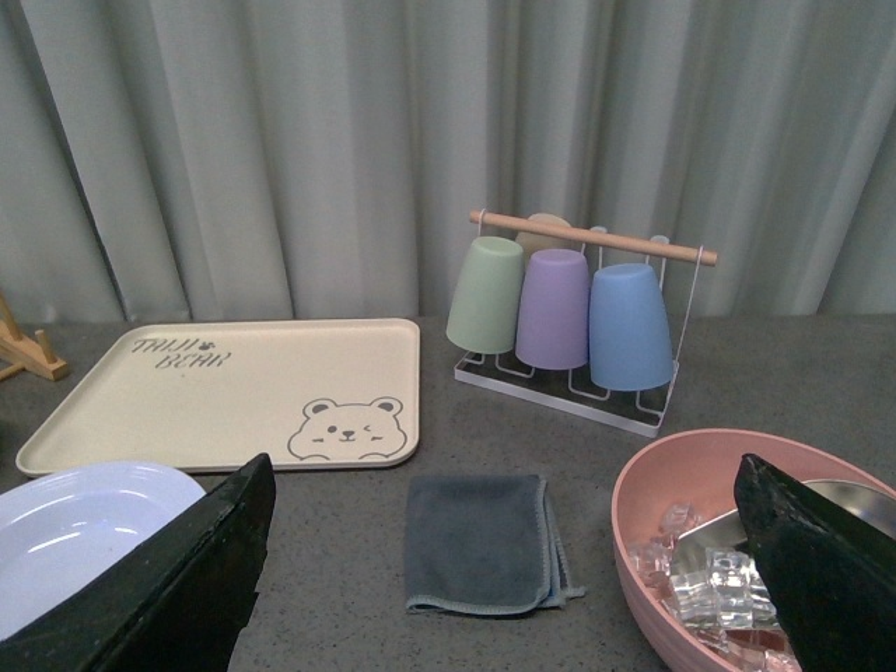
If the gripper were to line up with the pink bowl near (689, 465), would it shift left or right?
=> For the pink bowl near (689, 465), it's right.
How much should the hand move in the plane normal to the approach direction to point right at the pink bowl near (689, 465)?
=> Shift 17cm to the right and 22cm down.
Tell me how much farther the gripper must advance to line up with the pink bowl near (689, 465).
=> Looks like 24cm.
